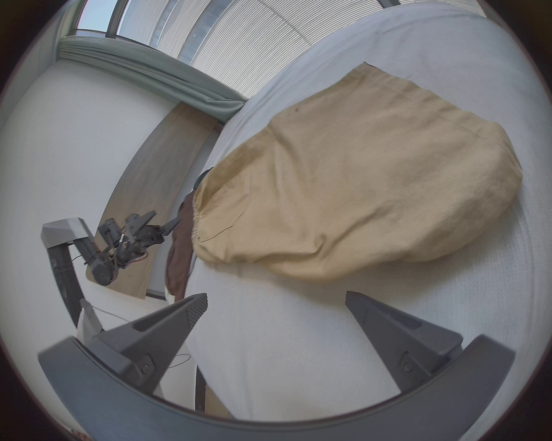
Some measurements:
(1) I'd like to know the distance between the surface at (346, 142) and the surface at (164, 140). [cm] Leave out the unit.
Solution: 123.5
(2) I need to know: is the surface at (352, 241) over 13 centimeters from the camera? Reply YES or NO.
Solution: NO
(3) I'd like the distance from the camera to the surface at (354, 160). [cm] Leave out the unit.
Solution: 11.9
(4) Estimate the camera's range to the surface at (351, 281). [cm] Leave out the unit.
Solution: 9.6
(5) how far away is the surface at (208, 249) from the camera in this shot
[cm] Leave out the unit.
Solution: 23.6
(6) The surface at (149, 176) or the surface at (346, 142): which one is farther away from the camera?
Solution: surface at (149, 176)
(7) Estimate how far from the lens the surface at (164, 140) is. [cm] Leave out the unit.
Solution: 84.1
